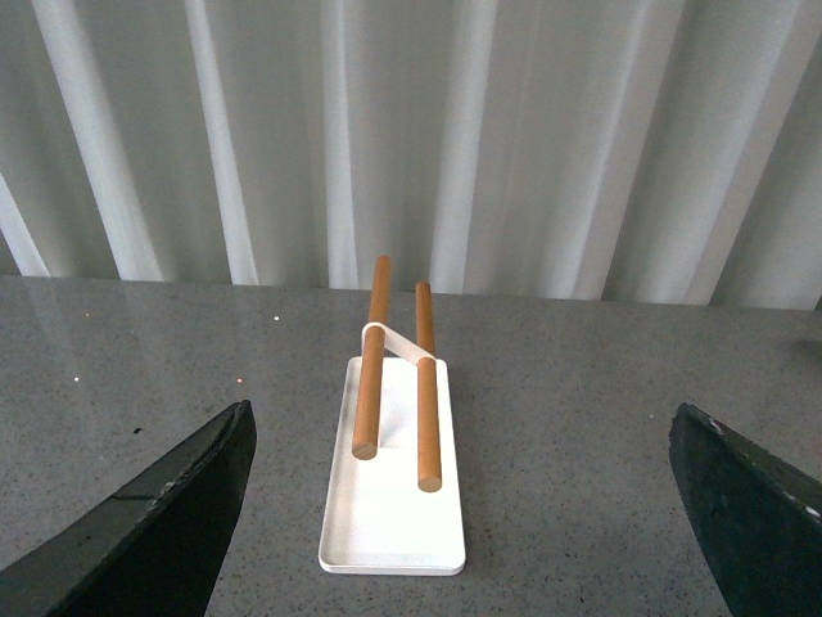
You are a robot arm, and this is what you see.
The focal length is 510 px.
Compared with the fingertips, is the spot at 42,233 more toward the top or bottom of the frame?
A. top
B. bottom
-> A.
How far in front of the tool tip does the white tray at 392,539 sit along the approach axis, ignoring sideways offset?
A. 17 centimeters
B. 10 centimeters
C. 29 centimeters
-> A.
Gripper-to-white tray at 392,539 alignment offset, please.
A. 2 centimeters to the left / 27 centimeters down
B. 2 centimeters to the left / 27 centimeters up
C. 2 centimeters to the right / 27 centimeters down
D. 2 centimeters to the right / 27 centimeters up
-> A.
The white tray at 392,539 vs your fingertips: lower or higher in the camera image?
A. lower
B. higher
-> A.
